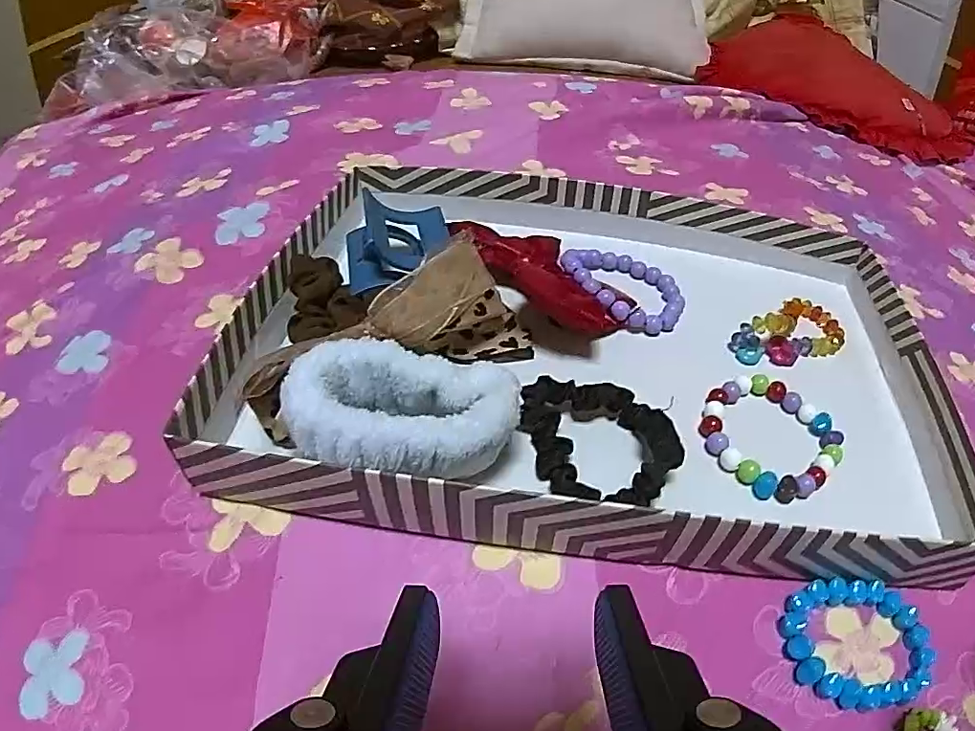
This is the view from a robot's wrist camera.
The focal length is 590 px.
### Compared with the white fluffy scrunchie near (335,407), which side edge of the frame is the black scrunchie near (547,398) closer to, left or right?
right

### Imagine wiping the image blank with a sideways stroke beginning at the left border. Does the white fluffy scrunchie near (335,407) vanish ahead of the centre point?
yes

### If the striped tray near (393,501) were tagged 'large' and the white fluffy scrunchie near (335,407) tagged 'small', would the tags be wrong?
no

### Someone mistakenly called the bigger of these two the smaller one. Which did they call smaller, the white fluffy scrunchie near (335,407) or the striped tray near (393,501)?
the striped tray

